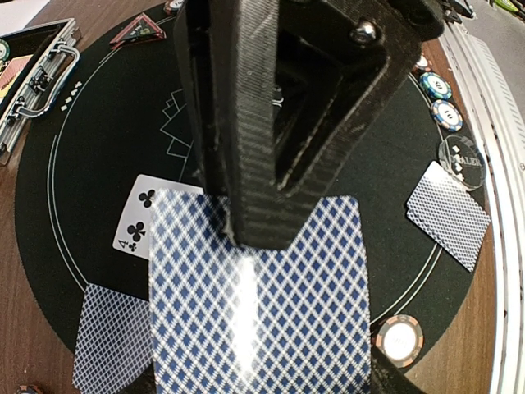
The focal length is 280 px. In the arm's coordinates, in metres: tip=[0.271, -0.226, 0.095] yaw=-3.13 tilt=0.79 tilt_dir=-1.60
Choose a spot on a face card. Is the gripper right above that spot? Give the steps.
Face card: at (132, 235)
Where the gripper would land: (272, 348)
Error right in the picture ~ -0.100 m
Error up in the picture ~ 0.061 m
Picture right, in the arm's axes = (cos(yaw), sin(yaw)) = (cos(-3.13), sin(-3.13)) = (-1.000, -0.012)
Picture up, in the arm's axes = (-sin(yaw), cos(yaw)) = (0.012, -1.000)
Move = error right * picture right + error up * picture up = -0.100 * (-1.000, -0.012) + 0.061 * (0.012, -1.000) = (0.101, -0.060) m
New position = tip + move = (0.271, -0.226) + (0.101, -0.060) = (0.372, -0.286) m
Distance to move = sqrt(0.101**2 + (-0.060)**2) = 0.117 m
Lined up (within 0.02 m)? 0.117 >= 0.02, so no
